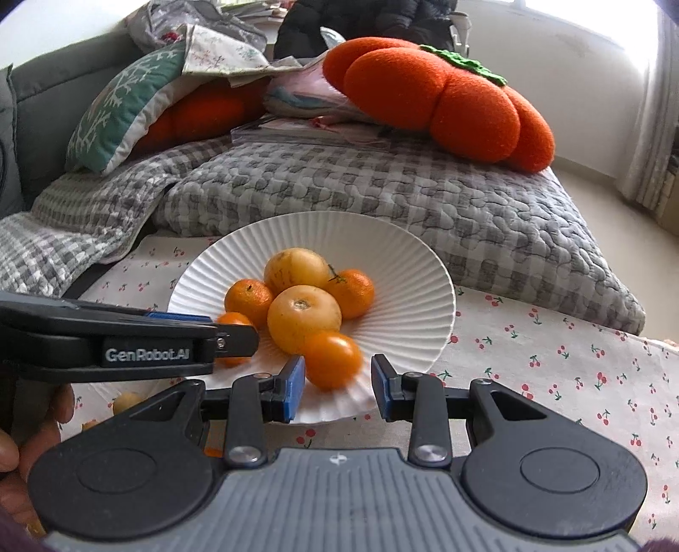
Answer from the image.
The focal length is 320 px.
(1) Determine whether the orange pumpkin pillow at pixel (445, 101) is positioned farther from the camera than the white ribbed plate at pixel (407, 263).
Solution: Yes
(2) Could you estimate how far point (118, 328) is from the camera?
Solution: Approximately 0.075 m
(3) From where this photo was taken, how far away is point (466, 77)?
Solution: Approximately 0.301 m
